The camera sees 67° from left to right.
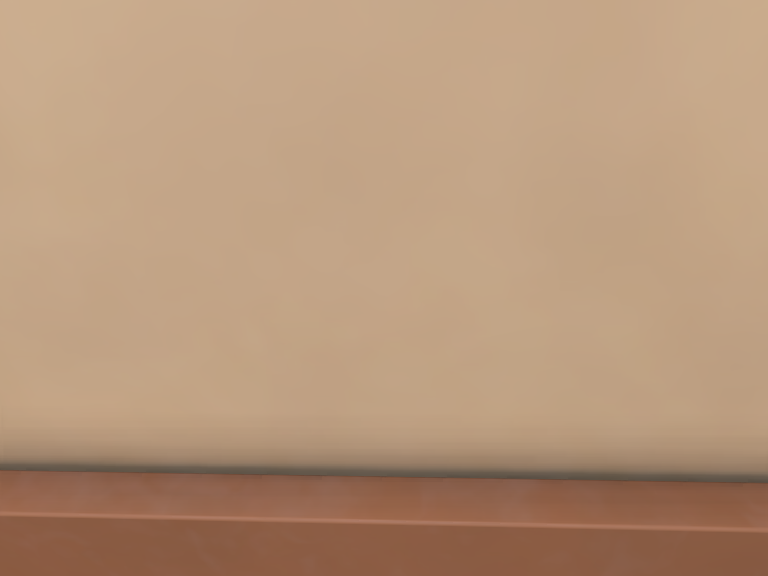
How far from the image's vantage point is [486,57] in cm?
20.7

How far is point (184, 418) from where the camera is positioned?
30.4 centimetres

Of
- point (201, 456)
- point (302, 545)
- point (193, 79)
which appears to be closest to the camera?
point (193, 79)

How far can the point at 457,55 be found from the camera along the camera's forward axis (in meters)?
0.21

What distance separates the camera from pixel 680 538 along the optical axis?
0.918ft

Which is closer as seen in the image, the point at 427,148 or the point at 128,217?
the point at 427,148

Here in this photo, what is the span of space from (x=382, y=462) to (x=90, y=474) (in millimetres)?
162

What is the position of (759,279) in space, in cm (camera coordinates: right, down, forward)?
(16.0, -0.4, 24.6)

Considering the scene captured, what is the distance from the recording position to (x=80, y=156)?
234 millimetres

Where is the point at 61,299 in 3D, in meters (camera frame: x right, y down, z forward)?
(-0.151, 0.005, 0.270)

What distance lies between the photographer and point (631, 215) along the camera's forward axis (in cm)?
23.4

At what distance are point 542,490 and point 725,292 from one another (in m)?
0.13

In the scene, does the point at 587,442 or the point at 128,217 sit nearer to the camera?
the point at 128,217

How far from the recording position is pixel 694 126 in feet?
0.71

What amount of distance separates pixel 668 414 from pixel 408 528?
0.463 ft

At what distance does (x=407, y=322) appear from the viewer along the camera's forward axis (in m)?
0.27

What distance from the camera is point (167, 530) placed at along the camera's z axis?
0.975 ft

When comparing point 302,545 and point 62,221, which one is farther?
point 302,545

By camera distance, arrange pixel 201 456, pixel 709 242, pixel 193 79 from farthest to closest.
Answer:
pixel 201 456, pixel 709 242, pixel 193 79

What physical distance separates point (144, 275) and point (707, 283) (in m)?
0.25

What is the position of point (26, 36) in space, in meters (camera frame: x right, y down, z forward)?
(-0.131, -0.092, 0.211)

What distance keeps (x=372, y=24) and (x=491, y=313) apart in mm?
131

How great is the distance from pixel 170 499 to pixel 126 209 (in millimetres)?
155
